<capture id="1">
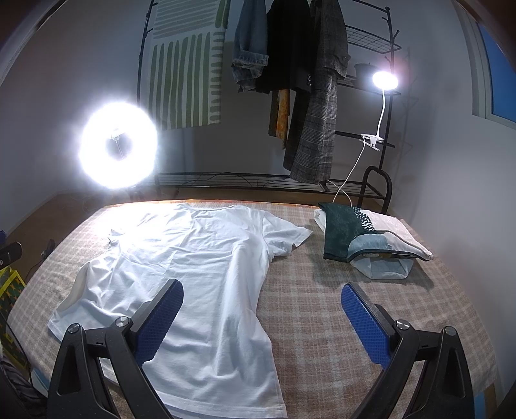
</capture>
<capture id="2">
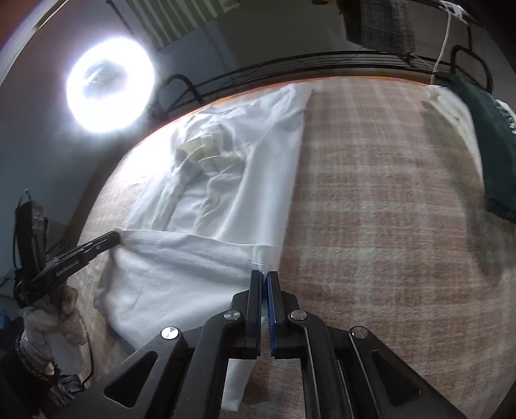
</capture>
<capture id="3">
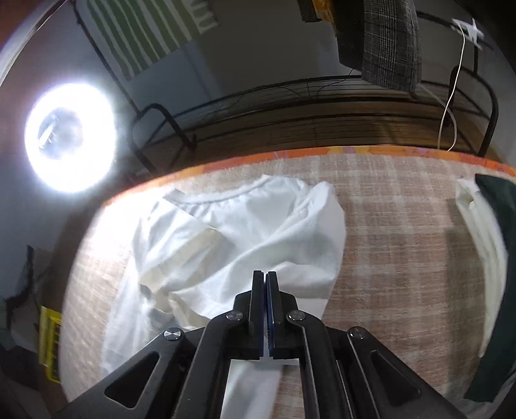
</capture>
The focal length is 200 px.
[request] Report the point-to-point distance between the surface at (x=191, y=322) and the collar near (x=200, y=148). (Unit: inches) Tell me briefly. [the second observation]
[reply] Around 7.8 inches.
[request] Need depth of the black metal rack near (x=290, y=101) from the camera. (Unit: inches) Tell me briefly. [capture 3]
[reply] Somewhere near 22.4 inches.
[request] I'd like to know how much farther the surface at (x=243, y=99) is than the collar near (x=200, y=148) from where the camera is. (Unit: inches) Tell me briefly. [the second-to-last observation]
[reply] Around 3.7 inches, I think.
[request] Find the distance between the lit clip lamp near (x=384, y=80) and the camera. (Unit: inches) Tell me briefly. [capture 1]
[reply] 20.9 inches or so.
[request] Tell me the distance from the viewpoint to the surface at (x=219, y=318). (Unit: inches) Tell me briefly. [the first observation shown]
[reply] Maybe 10.5 inches.
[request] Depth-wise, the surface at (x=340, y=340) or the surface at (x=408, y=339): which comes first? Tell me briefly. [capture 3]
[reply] The surface at (x=340, y=340), it seems.
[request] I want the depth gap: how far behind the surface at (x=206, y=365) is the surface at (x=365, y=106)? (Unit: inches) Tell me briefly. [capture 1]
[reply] 38.6 inches.
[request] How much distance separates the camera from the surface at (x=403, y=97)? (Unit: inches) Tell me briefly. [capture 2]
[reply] That's 7.6 inches.
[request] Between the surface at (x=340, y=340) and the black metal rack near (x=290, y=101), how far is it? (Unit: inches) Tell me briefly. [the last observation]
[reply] Approximately 26.6 inches.
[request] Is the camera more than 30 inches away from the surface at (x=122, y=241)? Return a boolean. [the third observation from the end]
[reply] False
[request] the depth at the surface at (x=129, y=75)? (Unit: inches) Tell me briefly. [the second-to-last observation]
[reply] Maybe 12.6 inches.
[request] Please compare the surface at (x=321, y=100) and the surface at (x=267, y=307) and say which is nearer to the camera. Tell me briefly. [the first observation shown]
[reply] The closer one is the surface at (x=267, y=307).
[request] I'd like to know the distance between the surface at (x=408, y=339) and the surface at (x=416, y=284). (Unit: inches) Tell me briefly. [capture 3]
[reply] Around 1.9 inches, point to point.
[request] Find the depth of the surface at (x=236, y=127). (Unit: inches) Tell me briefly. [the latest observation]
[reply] About 38.2 inches.
